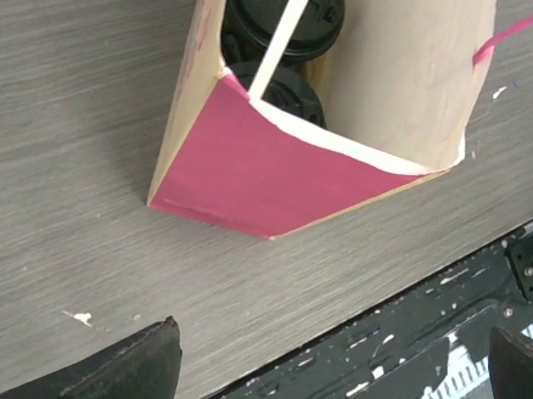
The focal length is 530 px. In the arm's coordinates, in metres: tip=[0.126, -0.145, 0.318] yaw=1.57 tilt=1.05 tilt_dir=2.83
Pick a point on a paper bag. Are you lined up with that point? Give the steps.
Paper bag: pixel (261, 173)
Spot straight below the gripper: (158, 325)
Gap right in the picture ~ 0.019 m
Gap up in the picture ~ 0.079 m
Picture right, in the arm's axes = (cos(yaw), sin(yaw)) = (cos(1.57), sin(1.57)) = (0.001, 1.000)
Picture up, in the arm's axes = (-sin(yaw), cos(yaw)) = (-1.000, 0.001)
Move = gap right * picture right + gap up * picture up = 0.019 * (0.001, 1.000) + 0.079 * (-1.000, 0.001) = (-0.079, 0.019) m
New position = tip + move = (0.126, -0.145) + (-0.079, 0.019) = (0.047, -0.126) m
Distance to move = sqrt((-0.079)**2 + 0.019**2) = 0.081 m
Lined up (within 0.02 m)? 0.081 >= 0.02, so no
